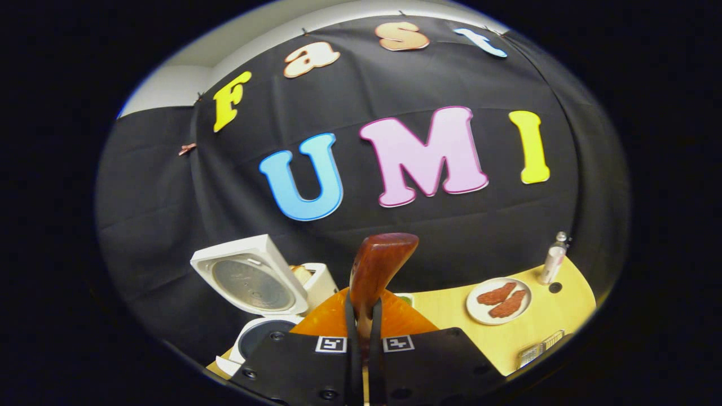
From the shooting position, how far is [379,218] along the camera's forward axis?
59.3 cm

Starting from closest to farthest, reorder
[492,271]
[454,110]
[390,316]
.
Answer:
[390,316]
[454,110]
[492,271]

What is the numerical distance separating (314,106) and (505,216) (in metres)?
0.820

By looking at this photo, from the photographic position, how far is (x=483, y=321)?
0.299m

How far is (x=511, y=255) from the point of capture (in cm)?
51.5

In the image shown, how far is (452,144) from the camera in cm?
48.6

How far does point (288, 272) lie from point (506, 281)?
0.630m

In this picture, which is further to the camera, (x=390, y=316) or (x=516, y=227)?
(x=516, y=227)

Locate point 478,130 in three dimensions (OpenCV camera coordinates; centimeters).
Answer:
(38.2, -28.8, 45.6)

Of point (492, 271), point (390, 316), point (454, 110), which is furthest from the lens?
point (492, 271)

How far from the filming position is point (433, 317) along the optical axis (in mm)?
405

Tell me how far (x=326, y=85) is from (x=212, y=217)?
2.962 feet

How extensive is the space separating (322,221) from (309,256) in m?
0.199

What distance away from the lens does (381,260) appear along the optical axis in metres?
0.089

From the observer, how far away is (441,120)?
473 millimetres

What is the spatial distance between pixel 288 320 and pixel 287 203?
47.0cm

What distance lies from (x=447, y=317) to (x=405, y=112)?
0.716 meters

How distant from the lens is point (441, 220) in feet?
1.807

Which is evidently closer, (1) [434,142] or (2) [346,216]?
(1) [434,142]

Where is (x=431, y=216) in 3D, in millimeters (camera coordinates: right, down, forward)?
(223, 32, 555)

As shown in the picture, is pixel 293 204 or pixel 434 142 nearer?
pixel 434 142

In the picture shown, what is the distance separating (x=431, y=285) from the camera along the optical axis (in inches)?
24.10

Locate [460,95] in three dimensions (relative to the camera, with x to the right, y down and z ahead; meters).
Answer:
(0.336, -0.435, 0.434)
